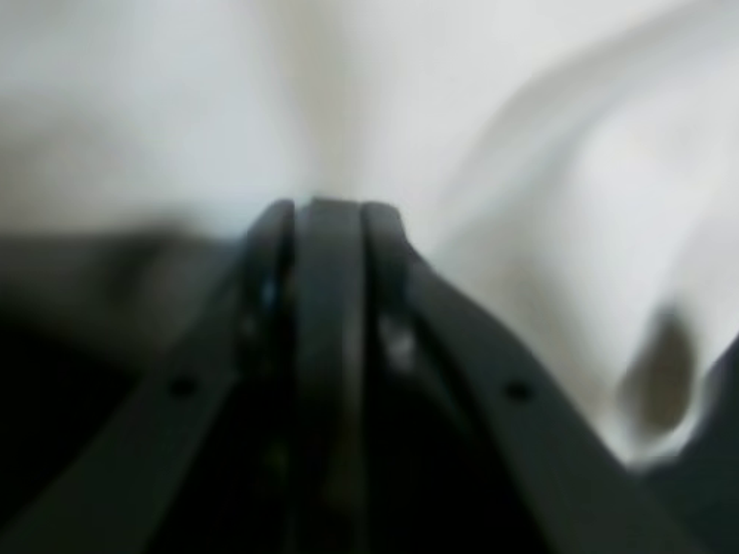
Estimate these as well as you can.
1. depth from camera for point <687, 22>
0.119m
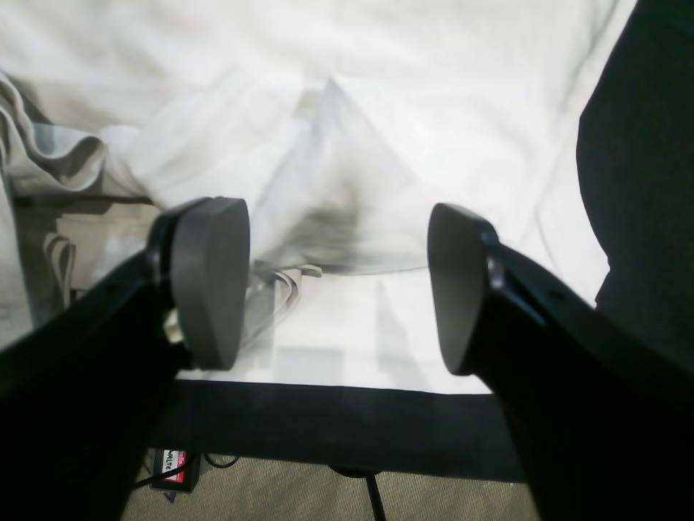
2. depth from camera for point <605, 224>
0.238m
